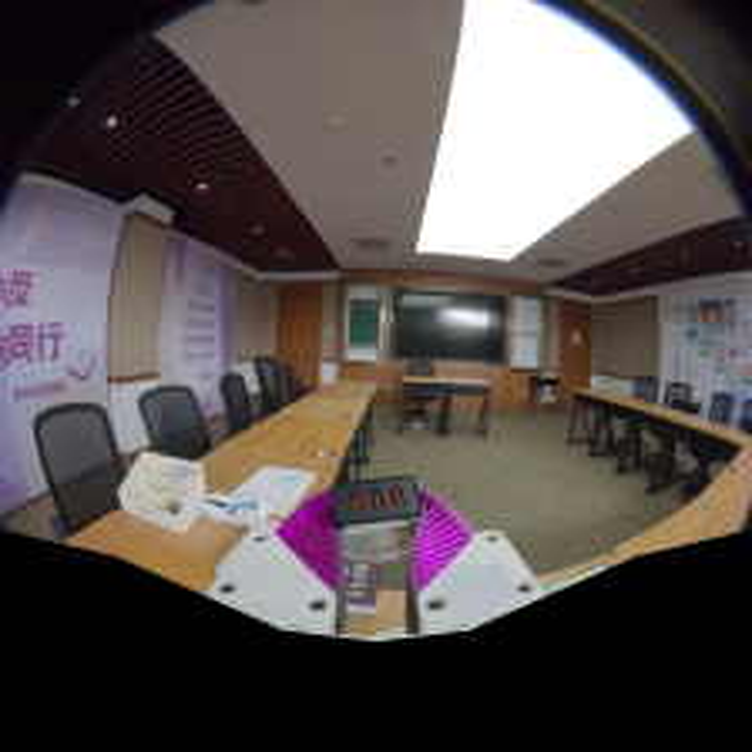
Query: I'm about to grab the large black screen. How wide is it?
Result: 49.6 inches.
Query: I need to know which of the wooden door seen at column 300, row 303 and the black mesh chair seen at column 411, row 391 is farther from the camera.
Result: The wooden door.
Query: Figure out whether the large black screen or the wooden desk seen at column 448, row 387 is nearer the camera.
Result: The wooden desk.
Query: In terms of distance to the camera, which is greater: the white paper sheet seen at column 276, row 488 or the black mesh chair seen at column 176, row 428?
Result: The black mesh chair.
